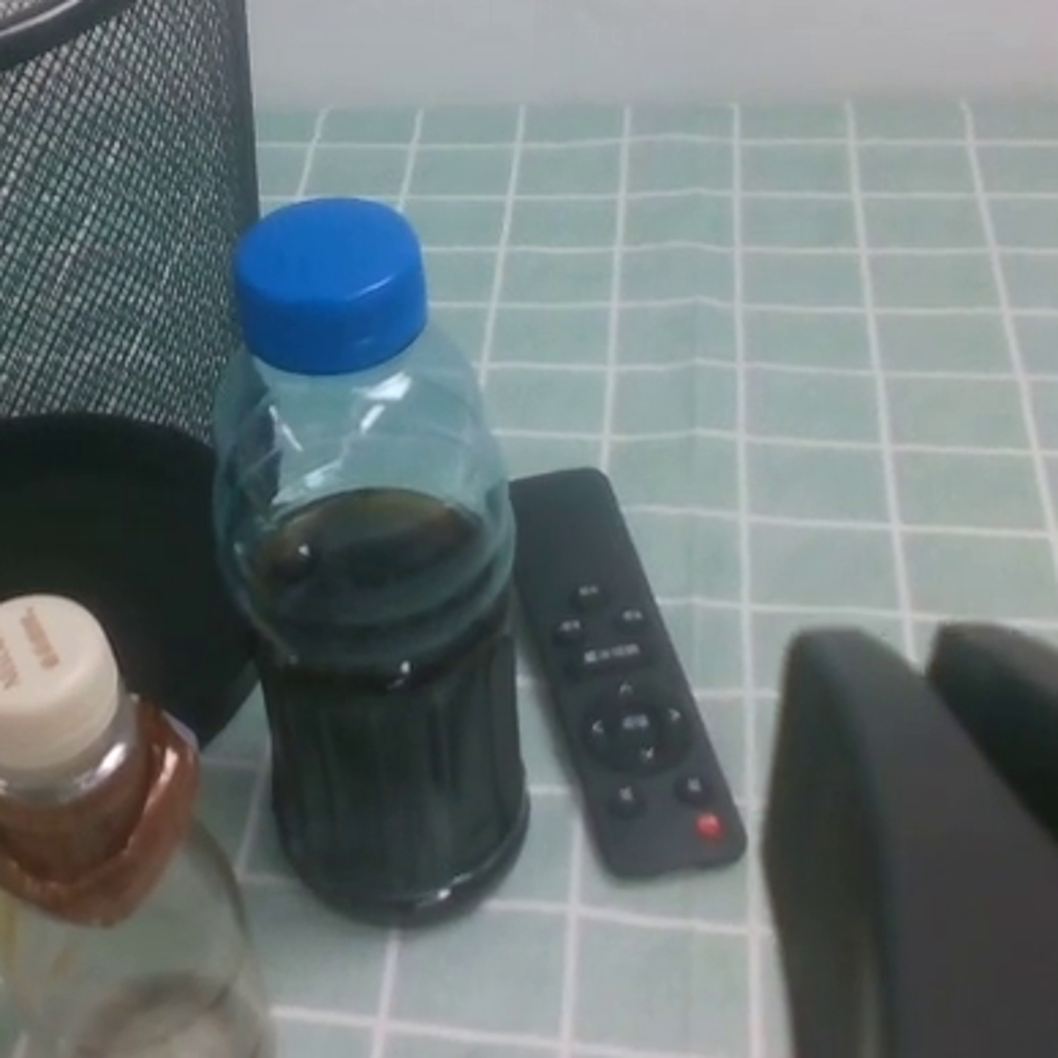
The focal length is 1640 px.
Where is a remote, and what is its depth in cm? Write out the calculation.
Position in the image: (659, 806)
Edge pixels: (552, 699), (674, 651)
Apparent span = sqrt((674 - 552)^2 + (699 - 651)^2) = 131 px
Physical span ≈ 4.4 cm
Distance = focal length * physical span / apparent span = 1640 * 4.4 / 131 = 55.1 cm
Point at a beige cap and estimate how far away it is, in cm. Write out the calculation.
Position in the image: (31, 664)
Edge pixels: (1, 603), (65, 763)
Apparent span = sqrt((65 - 1)^2 + (763 - 603)^2) = 172 px
Physical span ≈ 3.8 cm
Distance = focal length * physical span / apparent span = 1640 * 3.8 / 172 = 36.2 cm
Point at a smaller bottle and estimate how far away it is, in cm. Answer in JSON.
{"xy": [126, 956], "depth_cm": 37.9}
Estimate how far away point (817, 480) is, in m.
0.619
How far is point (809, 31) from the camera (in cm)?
79.1
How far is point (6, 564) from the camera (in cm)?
49.8
